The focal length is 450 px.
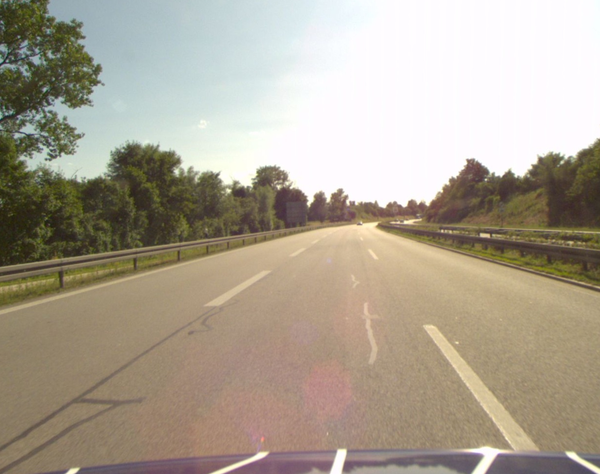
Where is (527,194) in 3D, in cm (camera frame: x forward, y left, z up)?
(6750, -3630, 667)

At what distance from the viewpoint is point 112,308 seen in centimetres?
951

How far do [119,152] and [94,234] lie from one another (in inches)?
668

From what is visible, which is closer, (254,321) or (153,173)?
(254,321)

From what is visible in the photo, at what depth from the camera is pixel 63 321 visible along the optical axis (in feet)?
27.7

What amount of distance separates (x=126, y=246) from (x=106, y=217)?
3.62 m

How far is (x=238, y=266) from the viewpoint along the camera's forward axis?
1697 centimetres

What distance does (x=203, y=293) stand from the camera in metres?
11.0

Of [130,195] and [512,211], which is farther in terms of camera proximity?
[512,211]

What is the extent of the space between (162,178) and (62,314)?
48239mm

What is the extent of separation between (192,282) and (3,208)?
92.0 feet

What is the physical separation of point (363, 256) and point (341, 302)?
11282 millimetres

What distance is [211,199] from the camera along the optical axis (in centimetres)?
7952

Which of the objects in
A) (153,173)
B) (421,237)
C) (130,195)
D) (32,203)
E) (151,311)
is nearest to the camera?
(151,311)

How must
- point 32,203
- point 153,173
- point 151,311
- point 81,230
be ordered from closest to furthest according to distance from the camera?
point 151,311
point 32,203
point 81,230
point 153,173

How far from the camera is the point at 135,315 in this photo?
861 cm

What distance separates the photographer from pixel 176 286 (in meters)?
12.3

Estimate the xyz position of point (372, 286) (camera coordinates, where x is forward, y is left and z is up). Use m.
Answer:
(11.00, -1.87, -1.23)

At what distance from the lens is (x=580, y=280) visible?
9.59m

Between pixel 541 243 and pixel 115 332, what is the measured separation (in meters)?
11.8

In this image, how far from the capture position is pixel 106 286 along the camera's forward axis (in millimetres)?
12925

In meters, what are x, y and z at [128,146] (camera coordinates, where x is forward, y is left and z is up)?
(55.12, 20.00, 10.77)

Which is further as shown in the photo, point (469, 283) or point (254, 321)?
point (469, 283)
